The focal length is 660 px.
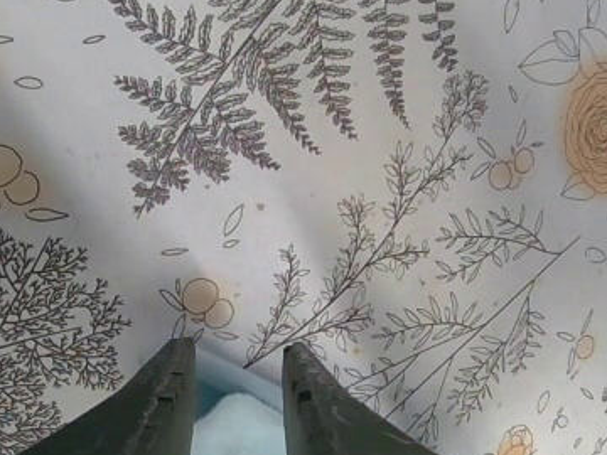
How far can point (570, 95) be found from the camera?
0.742 ft

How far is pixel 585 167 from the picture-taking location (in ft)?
0.77

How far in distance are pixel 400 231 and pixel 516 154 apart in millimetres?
49

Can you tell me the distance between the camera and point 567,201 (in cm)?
23.1

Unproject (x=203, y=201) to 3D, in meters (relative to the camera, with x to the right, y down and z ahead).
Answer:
(-0.026, -0.007, 0.170)

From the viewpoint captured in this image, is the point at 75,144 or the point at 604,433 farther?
the point at 604,433

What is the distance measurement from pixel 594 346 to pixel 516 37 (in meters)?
0.12

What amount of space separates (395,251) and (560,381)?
91 millimetres

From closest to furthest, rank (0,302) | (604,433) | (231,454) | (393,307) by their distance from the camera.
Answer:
(0,302) < (231,454) < (393,307) < (604,433)

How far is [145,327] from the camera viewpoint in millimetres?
167

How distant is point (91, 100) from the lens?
15.5 centimetres

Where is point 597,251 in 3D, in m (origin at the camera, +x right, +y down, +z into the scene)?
(0.104, 0.009, 0.242)

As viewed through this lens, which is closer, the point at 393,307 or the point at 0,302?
the point at 0,302

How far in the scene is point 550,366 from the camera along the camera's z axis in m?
0.24

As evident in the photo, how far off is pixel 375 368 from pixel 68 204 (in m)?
0.10

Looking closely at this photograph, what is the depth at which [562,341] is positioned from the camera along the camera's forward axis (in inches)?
9.40

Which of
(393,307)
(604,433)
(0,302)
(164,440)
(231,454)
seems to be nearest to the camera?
(164,440)

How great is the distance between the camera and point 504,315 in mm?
225

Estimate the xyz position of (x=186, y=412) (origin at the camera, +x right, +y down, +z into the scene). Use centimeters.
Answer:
(-2.2, 3.5, 12.2)

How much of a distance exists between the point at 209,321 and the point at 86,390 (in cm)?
3.7

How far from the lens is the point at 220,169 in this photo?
0.563 feet

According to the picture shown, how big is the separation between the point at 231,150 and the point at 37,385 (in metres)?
0.08

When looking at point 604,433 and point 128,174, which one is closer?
point 128,174
